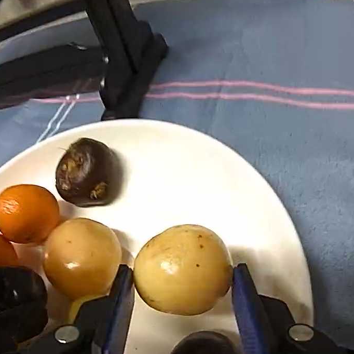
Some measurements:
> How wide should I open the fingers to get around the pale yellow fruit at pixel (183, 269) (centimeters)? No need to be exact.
Approximately 4 centimeters.
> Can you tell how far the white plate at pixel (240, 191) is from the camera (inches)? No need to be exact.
It's roughly 6 inches from the lens.
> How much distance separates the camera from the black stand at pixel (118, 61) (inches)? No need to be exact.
Approximately 10 inches.
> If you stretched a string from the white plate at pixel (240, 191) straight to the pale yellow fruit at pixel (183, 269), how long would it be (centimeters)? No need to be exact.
I get 6 centimeters.
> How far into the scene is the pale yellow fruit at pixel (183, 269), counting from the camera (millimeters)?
110 millimeters, roughly.
